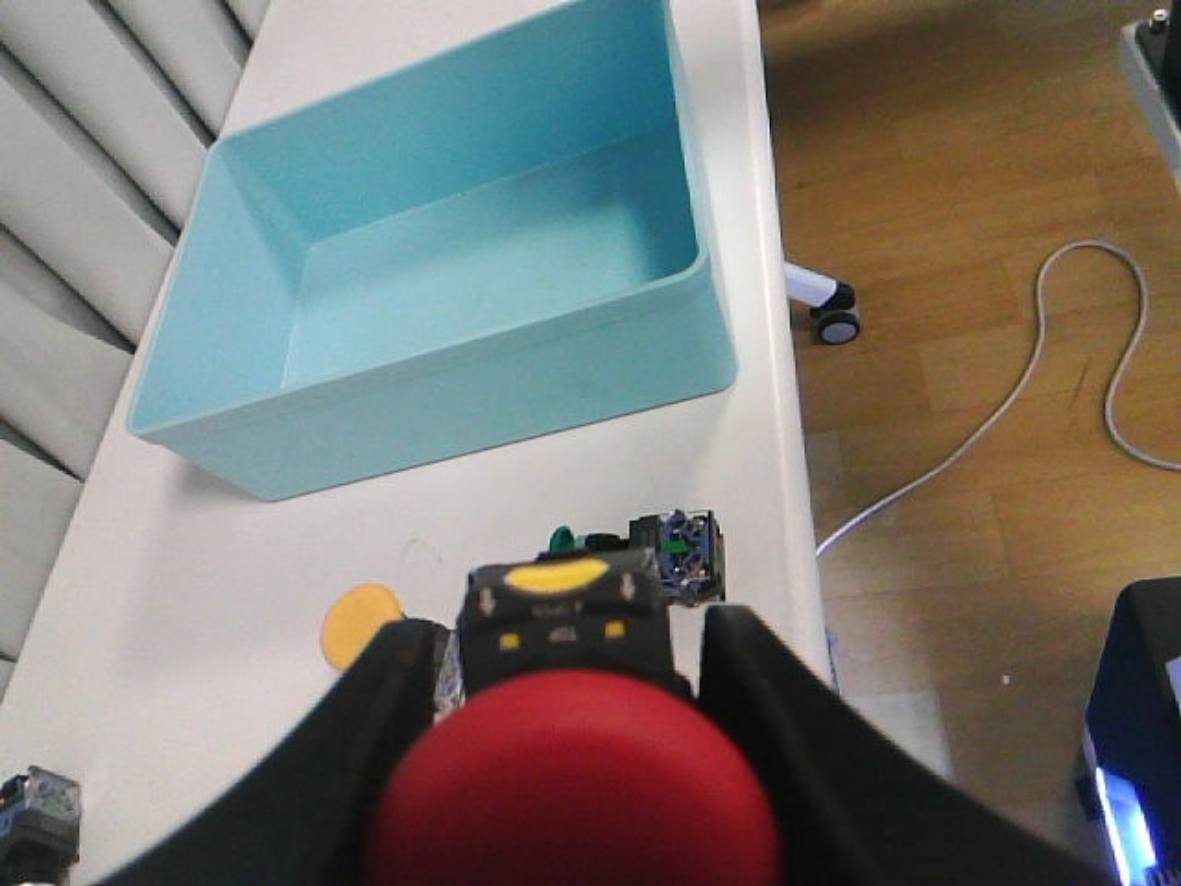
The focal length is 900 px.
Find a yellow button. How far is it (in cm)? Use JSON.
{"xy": [366, 608], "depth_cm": 37.7}
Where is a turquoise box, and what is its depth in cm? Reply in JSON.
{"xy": [449, 259], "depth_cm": 59.0}
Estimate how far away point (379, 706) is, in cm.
8.2
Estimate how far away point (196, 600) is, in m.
0.515
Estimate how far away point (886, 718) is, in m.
1.013
